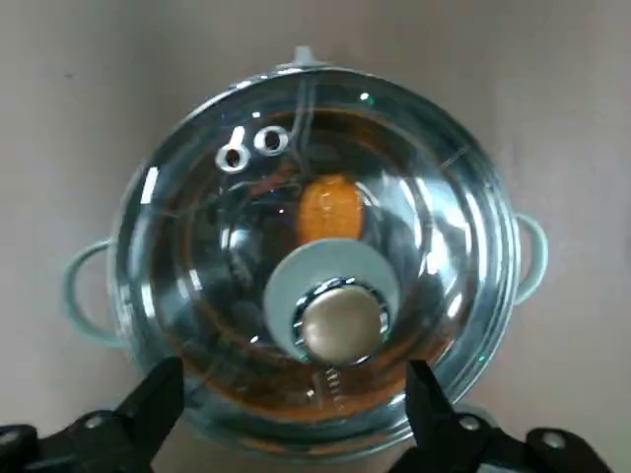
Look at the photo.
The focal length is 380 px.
Query: how far apart the spot at pixel x=472, y=101 and the spot at pixel x=254, y=378
(in inches) Number only.
Result: 12.2
Query: Work out how far the spot at pixel x=177, y=199 is from the camera's viewpoint. (in inches) Number only.
Result: 9.1
Query: How far does the spot at pixel x=241, y=325 lie from the point of view of this shot (inches)? Number only.
Result: 11.1
